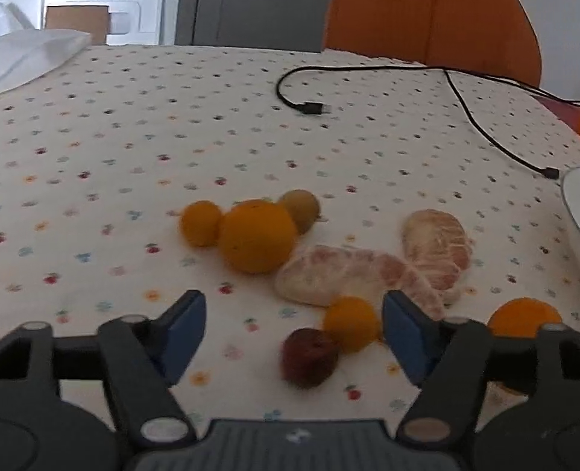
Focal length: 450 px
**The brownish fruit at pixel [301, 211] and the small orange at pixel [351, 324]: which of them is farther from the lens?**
Looks like the brownish fruit.

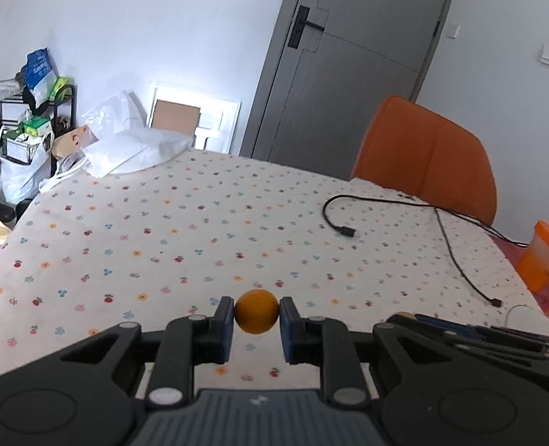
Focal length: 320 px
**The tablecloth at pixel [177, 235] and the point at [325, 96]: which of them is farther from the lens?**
Looks like the point at [325, 96].

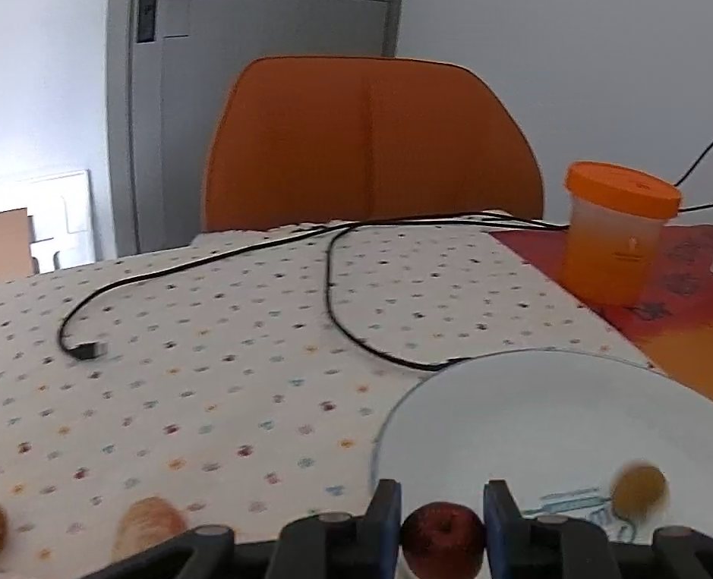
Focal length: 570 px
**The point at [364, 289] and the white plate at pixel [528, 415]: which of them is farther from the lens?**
Looks like the point at [364, 289].

